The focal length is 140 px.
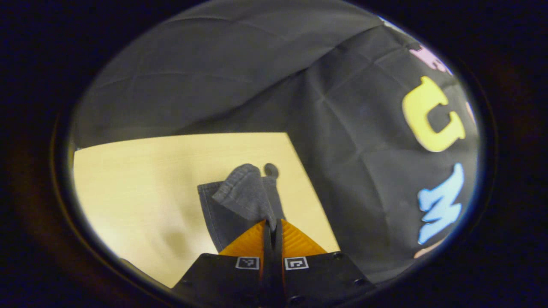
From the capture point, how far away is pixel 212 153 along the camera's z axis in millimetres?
356
